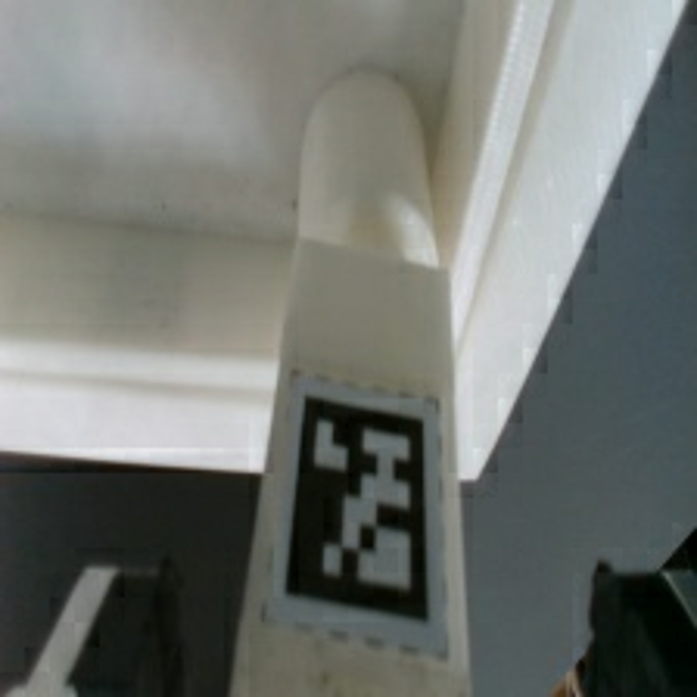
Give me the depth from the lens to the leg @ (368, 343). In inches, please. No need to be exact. 3 inches, roughly.
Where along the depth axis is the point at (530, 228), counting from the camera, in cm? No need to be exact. Estimated at 11 centimetres.
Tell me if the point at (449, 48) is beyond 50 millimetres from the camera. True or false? True
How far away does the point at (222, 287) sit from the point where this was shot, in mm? 133 millimetres.
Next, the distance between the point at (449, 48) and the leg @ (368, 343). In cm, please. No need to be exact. Estimated: 5 centimetres.
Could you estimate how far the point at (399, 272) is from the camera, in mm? Around 96 millimetres.
